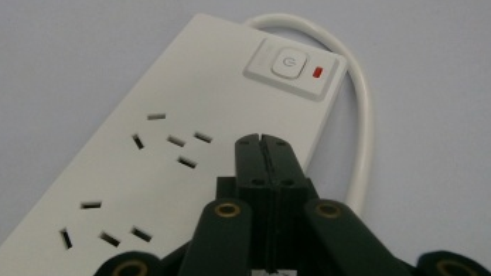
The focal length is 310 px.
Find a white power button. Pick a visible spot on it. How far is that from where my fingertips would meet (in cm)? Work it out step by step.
Where the fingertips would meet: at (255, 162), depth ≈ 11.2 cm
White power button: at (290, 60), depth ≈ 14.4 cm
Forward = object depth - fingertip depth = 14.4 - 11.2 = 3.2 cm
Right of the fingertips ≈ 2.0 cm
Down from the fingertips ≈ -4.6 cm
Total distance = √(forward² + right² + down²) = √(3.2² + 2.0² + (-4.6)²) = 5.9 cm
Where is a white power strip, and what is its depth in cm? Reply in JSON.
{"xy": [237, 82], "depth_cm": 14.2}
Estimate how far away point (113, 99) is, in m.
0.172
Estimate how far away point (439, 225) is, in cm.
13.0
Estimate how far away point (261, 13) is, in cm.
20.4
